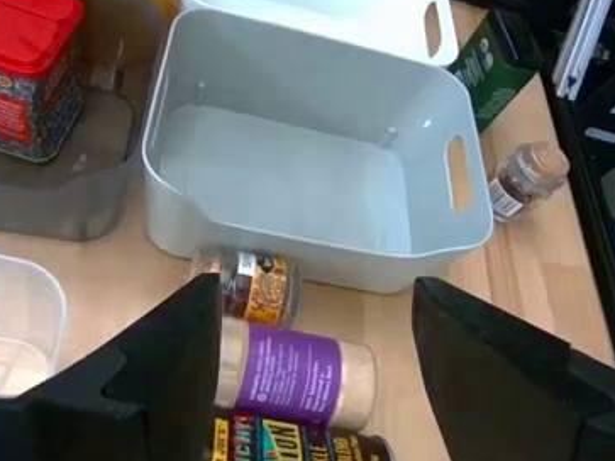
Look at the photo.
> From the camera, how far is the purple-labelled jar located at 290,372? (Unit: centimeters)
roughly 26.6 centimeters
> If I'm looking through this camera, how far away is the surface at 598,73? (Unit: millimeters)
roughly 640 millimeters
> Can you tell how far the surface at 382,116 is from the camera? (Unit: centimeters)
roughly 39.8 centimeters
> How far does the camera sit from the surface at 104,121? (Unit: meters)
roughly 0.352 meters
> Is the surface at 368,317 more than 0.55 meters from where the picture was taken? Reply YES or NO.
NO
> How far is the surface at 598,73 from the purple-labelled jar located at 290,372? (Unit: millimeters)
roughly 558 millimeters
